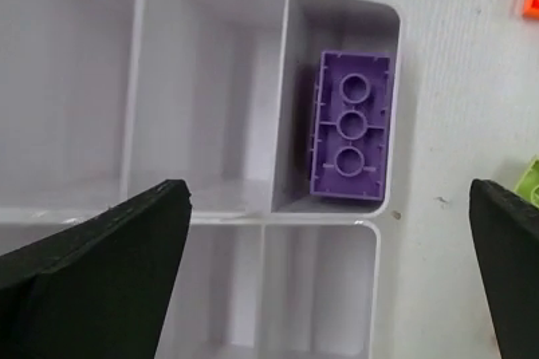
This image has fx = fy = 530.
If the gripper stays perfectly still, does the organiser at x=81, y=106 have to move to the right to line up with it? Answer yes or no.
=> Yes
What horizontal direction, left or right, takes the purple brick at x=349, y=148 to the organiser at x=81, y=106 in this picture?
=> Left
